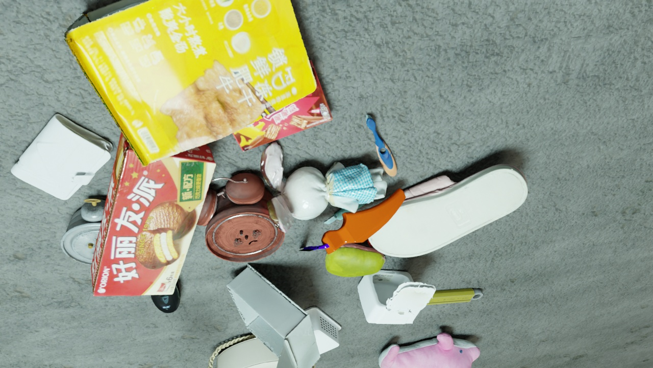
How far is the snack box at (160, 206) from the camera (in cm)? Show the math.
Endpoints: (208, 146), (95, 295)
Physical size ≈ 25.8 cm
Size in the image = √((208 − 95)² + (295 − 146)²) = 187 px
Focal length ≈ 470 px
Distance = focal length × physical size ÷ size in the image = 470 × 25.8 ÷ 187 = 64.8 cm
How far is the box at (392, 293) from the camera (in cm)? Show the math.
Endpoints: (357, 290), (436, 290)
Physical size ≈ 15.0 cm
Size in the image = 436 − 357 = 79 px
Distance = focal length × physical size ÷ size in the image = 470 × 15.0 ÷ 79 = 89.2 cm
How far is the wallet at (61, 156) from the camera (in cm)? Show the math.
Endpoints: (87, 129), (38, 188)
Physical size ≈ 10.0 cm
Size in the image = √((87 − 38)² + (188 − 129)²) = 77 px
Distance = focal length × physical size ÷ size in the image = 470 × 10.0 ÷ 77 = 61.0 cm
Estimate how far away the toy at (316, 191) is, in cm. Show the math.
Endpoints: (265, 181), (386, 182)
Physical size ≈ 18.2 cm
Size in the image = √((386 − 265)² + (182 − 181)²) = 121 px
Distance = focal length × physical size ÷ size in the image = 470 × 18.2 ÷ 121 = 70.7 cm
